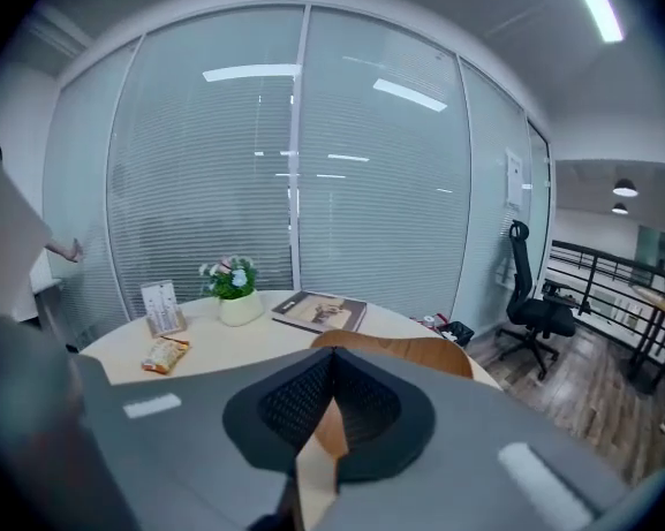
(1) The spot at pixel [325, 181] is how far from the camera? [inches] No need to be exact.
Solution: Roughly 29in.
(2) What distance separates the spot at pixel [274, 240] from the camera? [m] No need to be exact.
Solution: Roughly 0.78m.
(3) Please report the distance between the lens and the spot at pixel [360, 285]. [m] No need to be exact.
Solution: Roughly 0.91m.
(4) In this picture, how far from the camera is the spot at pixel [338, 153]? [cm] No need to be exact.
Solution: Roughly 71cm.
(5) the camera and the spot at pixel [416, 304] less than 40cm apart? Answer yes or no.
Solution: No.
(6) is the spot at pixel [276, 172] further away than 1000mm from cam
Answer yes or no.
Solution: No.
